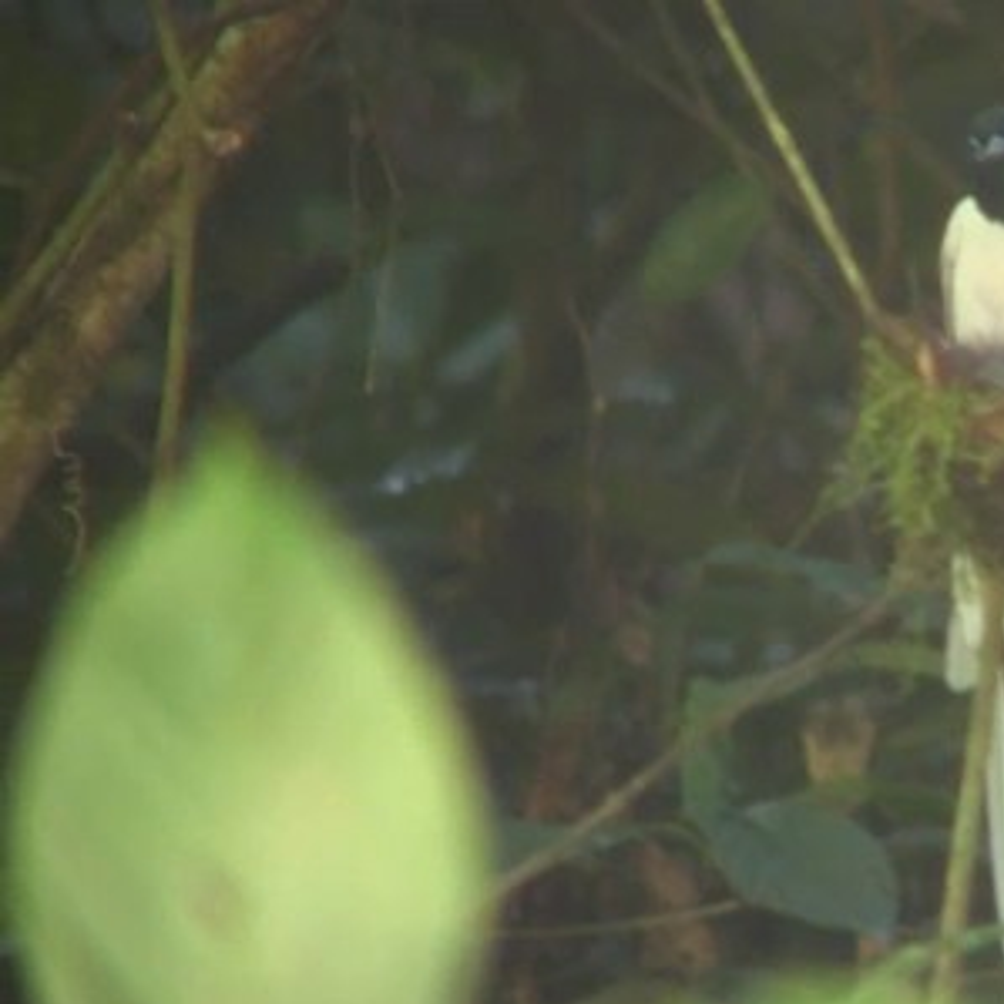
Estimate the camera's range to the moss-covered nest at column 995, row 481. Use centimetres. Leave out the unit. 205.5
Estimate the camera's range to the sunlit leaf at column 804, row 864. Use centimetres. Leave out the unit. 182.9
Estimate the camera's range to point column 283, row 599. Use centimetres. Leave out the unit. 85.2
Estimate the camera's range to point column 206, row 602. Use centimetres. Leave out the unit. 85.2
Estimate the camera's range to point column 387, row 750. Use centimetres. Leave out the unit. 85.2
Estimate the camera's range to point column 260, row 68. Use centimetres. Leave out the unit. 181.0
